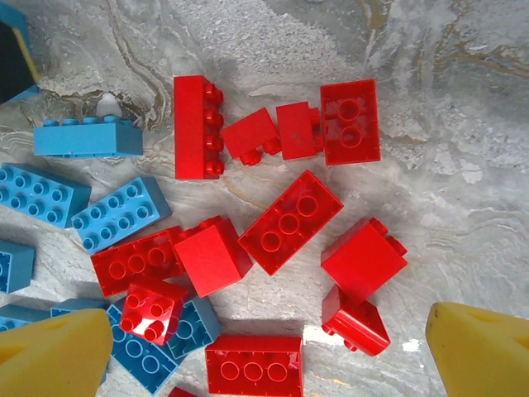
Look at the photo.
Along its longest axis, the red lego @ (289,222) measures 0.06 meters.
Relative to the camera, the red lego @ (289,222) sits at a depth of 0.20 meters.
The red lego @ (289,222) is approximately 0.03 meters in width.
